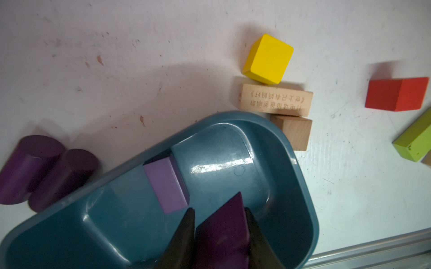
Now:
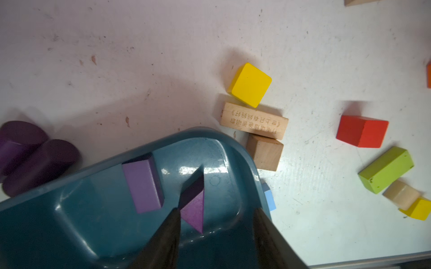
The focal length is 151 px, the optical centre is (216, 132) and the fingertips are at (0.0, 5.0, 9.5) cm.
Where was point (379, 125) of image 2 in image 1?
[418, 83]
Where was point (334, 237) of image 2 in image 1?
[370, 215]
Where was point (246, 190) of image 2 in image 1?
[273, 175]
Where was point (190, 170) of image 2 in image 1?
[212, 163]
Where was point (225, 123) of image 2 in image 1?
[245, 107]
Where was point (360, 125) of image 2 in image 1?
[395, 86]
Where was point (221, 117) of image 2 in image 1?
[240, 101]
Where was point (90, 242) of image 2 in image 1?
[121, 249]
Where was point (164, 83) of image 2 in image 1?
[175, 74]
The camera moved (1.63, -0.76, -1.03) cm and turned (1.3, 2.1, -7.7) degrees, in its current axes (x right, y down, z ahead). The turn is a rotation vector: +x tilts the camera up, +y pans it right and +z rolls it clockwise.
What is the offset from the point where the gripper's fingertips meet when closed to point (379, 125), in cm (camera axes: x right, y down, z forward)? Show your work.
Same point in image 1: (418, 83)
Lens distortion: small
Corrected for the turn = (418, 83) rotated by (-1.3, -2.1, 7.7) degrees = (407, 115)
Shift in x = 407 - 379 = 28 px
Pixels from centre = 407 - 216 = 191 px
Depth = (focal length * move right - pixels from centre * move ahead) / shift = (151 * 1.63 - 191 * (-1.03)) / 28 = (246.13 - (-196.73)) / 28 = 442.86 / 28 = 15.8 cm
Right of the camera = (x - centre x) * depth / focal length = (379 - 216) * 15.8 / 151 = 17.1 cm
Down from the camera = (y - centre y) * depth / focal length = (125 - 132) * 15.8 / 151 = -0.7 cm
Offset = (right, down, depth) - fingertips = (17.1, -0.7, 15.8) - (0.0, 5.0, 9.5) = (17.1, -5.7, 6.3) cm
Between the fingers? no
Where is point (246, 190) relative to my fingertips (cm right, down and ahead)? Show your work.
Same point in image 1: (273, 175)
Lens distortion: small
Corrected for the turn = (273, 175) rotated by (-1.3, -2.1, 7.7) degrees = (261, 185)
Shift in x = 261 - 246 = 15 px
Pixels from centre = 261 - 216 = 45 px
Depth = (focal length * move right - pixels from centre * move ahead) / shift = (151 * 1.63 - 45 * (-1.03)) / 15 = (246.13 - (-46.35)) / 15 = 292.48 / 15 = 19.5 cm
Right of the camera ≈ 3.9 cm
Down from the camera ≈ 7.1 cm
Offset = (right, down, depth) - fingertips = (3.9, 7.1, 19.5) - (0.0, 5.0, 9.5) = (3.9, 2.1, 10.0) cm
Between the fingers? no
